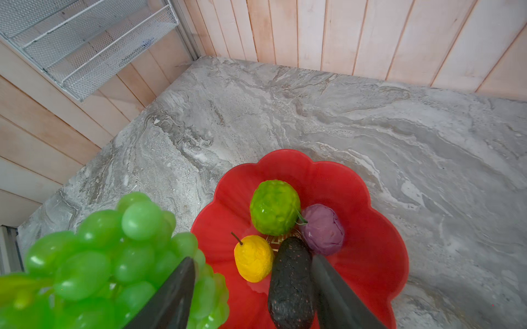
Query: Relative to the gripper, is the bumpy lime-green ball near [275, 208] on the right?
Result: Yes.
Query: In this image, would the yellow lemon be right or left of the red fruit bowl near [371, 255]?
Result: left
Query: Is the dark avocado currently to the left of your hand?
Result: No.
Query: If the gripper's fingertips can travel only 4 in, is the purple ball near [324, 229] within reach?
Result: No.
